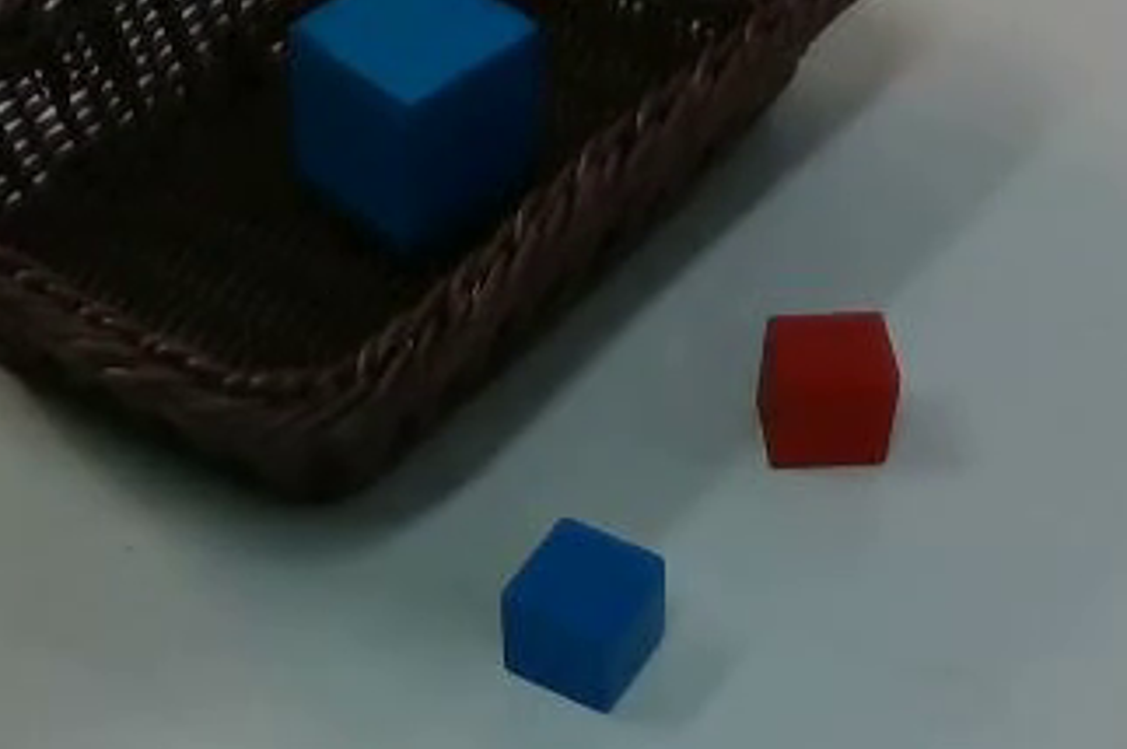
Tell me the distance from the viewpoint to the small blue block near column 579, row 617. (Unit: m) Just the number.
0.485
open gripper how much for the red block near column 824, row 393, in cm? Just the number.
3.5
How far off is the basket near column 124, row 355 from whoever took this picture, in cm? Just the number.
50.0
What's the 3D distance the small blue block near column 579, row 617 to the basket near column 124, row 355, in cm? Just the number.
12.3
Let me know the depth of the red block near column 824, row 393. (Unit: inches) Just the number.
21.1
